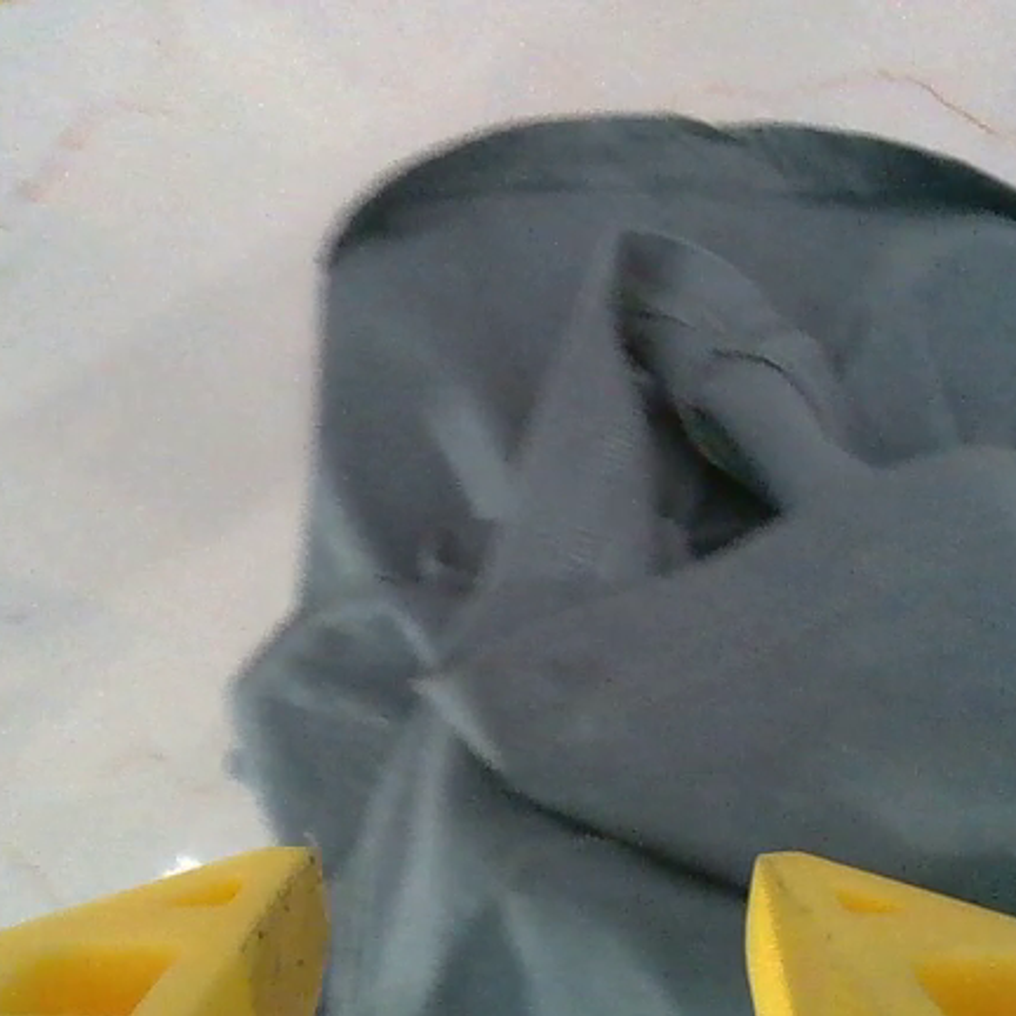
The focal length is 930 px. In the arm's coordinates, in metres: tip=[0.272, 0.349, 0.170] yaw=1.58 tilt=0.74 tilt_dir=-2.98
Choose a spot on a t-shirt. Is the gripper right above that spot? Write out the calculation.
T-shirt: pixel (789, 589)
Where the gripper would land: (581, 866)
Gap right in the image ~ 0.035 m
Gap up in the image ~ 0.047 m
Image right, in the arm's axes = (cos(yaw), sin(yaw)) = (cos(1.58), sin(1.58)) = (-0.009, 1.000)
Image up, in the arm's axes = (-sin(yaw), cos(yaw)) = (-1.000, -0.009)
Move = gap right * image right + gap up * image up = 0.035 * (-0.009, 1.000) + 0.047 * (-1.000, -0.009) = (-0.047, 0.035) m
Target = tip + move = (0.272, 0.349) + (-0.047, 0.035) = (0.225, 0.384) m
Distance to move = sqrt((-0.047)**2 + 0.035**2) = 0.059 m
Lined up (within 0.02 m)? 0.059 >= 0.02, so no
